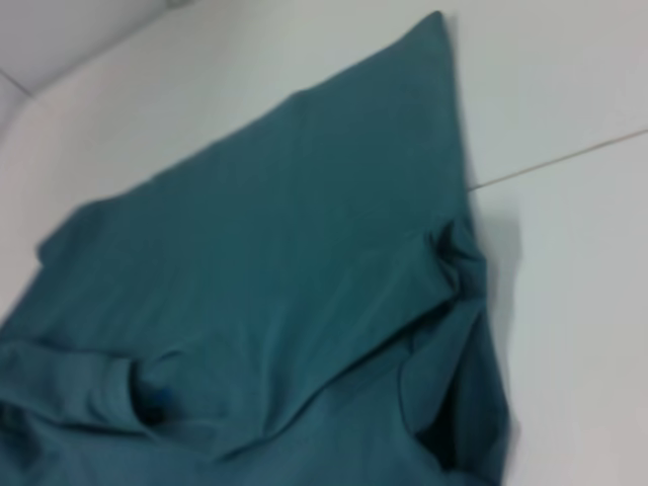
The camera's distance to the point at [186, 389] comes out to 0.45 m.
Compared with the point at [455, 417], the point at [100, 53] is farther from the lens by 0.76 m.
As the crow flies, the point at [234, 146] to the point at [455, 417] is 0.40 m.
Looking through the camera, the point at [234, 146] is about 0.63 m away.
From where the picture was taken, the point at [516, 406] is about 0.31 m away.
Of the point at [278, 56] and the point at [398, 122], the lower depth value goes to the point at [398, 122].
